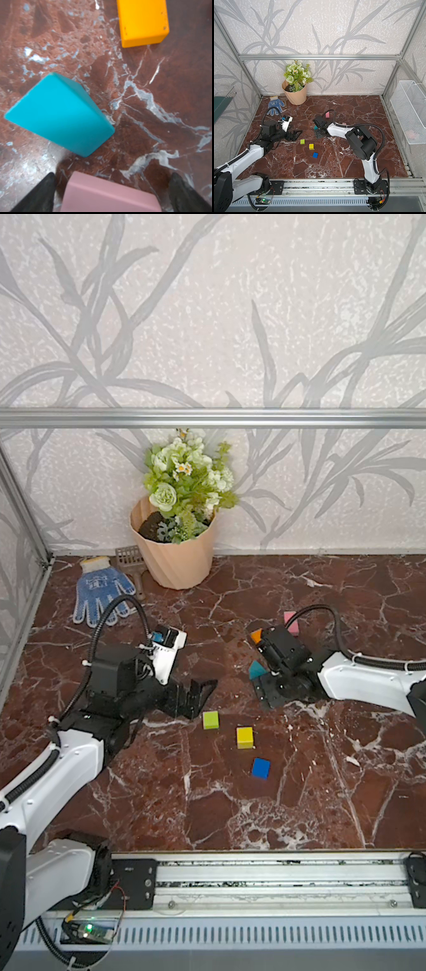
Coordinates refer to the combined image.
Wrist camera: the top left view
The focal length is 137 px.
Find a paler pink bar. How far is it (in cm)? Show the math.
Pixel: (110, 199)
Edges: (63, 196), (155, 196)
Span in pixels = 155 - 63 = 92 px
Physical span ≈ 6.2 cm
Depth = focal length * physical span / span in pixels = 137 * 6.2 / 92 = 9.2 cm
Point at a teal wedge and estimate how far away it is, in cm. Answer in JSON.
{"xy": [60, 115], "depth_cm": 7.2}
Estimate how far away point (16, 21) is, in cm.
10.1
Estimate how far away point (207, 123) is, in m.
0.097
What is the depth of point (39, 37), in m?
0.100
